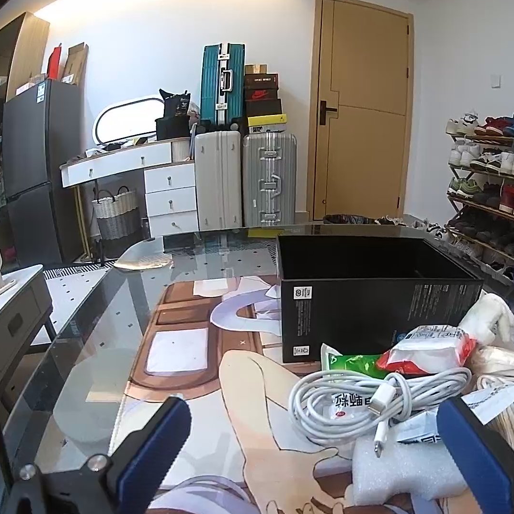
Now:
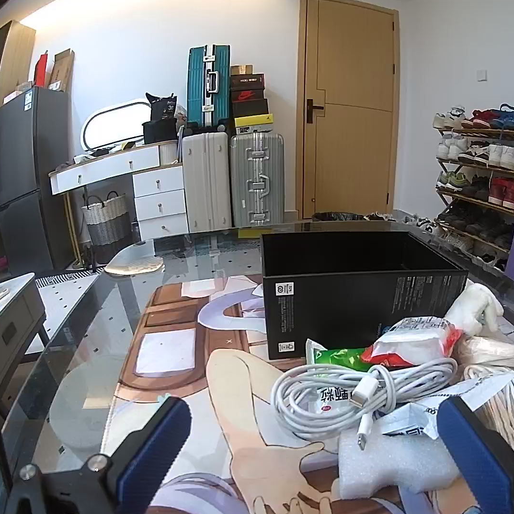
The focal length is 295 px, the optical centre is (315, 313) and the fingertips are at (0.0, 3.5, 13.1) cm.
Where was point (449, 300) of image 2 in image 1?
[463, 309]
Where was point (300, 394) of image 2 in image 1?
[315, 399]
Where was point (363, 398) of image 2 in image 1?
[381, 405]
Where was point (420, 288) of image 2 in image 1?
[436, 296]
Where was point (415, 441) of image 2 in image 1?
[430, 449]
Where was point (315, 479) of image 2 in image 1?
[329, 484]
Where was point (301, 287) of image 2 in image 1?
[318, 291]
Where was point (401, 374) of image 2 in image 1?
[417, 383]
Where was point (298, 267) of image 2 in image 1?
[314, 270]
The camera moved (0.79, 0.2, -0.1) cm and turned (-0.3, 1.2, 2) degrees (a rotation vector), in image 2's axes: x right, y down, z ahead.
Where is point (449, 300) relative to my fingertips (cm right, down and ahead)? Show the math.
In image 1: (463, 309)
Lens distortion: too large to triangulate
Depth ≈ 24.1 cm
Right of the camera ≈ 11.8 cm
Down from the camera ≈ -1.2 cm
Offset = (right, down, depth) − fingertips = (11.8, -1.2, 24.1) − (0.0, 3.5, 13.1) = (11.8, -4.7, 11.0) cm
Between the fingers? no
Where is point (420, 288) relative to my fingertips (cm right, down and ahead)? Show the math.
In image 1: (436, 296)
Lens distortion: small
Without the rotation = (436, 296) rotated by (0.3, -1.2, -2) degrees = (428, 291)
Shift in x = 428 − 420 = 8 px, too small to triangulate
Depth ≈ 22.9 cm
Right of the camera ≈ 8.6 cm
Down from the camera ≈ -2.1 cm
Offset = (right, down, depth) − fingertips = (8.6, -2.1, 22.9) − (0.0, 3.5, 13.1) = (8.6, -5.6, 9.8) cm
Between the fingers? no
